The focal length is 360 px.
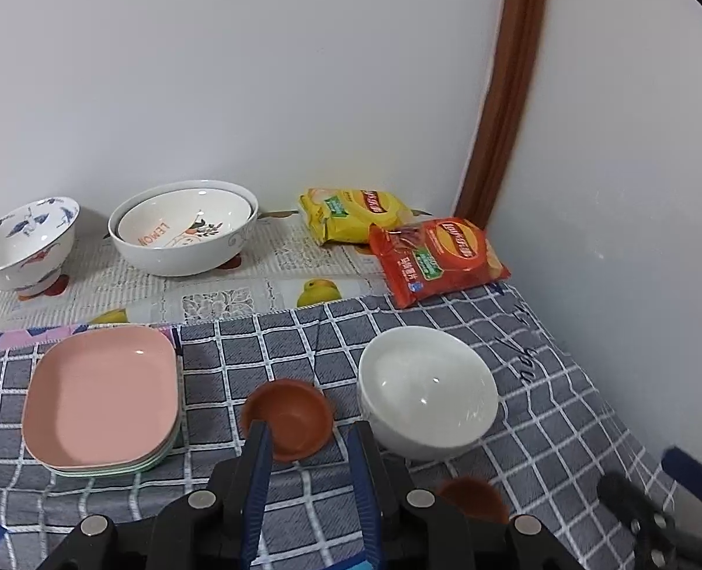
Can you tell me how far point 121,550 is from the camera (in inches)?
1.96

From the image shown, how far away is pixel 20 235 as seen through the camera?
36.4cm

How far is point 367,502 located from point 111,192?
1.816ft

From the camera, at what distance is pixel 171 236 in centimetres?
45.6

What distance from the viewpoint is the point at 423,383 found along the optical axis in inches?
12.46

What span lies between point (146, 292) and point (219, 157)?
0.779ft

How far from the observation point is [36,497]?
6.12 inches

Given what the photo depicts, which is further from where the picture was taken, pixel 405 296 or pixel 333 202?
pixel 333 202

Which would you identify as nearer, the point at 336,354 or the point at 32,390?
the point at 32,390

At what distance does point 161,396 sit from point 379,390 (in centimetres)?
18.6

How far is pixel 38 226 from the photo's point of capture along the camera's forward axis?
38.3 centimetres

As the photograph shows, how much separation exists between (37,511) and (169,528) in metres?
0.242

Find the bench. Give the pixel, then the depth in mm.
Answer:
(549, 402), 352 mm

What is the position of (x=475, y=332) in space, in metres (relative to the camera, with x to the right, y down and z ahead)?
(0.154, 0.054, 0.423)

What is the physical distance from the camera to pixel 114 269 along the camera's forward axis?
40.0 cm

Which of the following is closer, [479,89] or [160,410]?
[160,410]

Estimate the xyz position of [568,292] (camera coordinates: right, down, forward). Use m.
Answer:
(0.376, -0.002, 0.538)

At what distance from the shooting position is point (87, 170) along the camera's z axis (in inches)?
16.04
